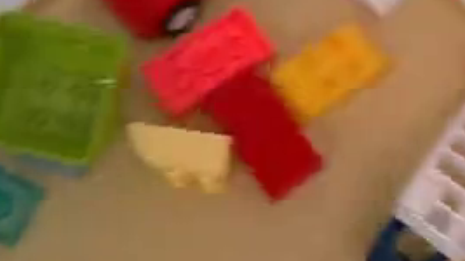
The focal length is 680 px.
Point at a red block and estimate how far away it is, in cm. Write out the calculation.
Location: (246, 108)
Edges: (227, 82), (299, 183)
Apparent size = √((299 − 227)² + (183 − 82)²) = 124 px
True size ≈ 6.2 cm
Depth = focal length × true size / apparent size = 680 × 6.2 / 124 = 34.0 cm
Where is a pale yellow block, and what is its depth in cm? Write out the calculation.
Location: (192, 157)
Edges: (134, 151), (229, 165)
Apparent size = √((229 − 134)² + (165 − 151)²) = 96 px
True size ≈ 4.5 cm
Depth = focal length × true size / apparent size = 680 × 4.5 / 96 = 31.9 cm
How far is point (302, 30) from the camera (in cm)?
37.4
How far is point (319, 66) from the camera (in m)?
0.35
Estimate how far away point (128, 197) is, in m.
0.35
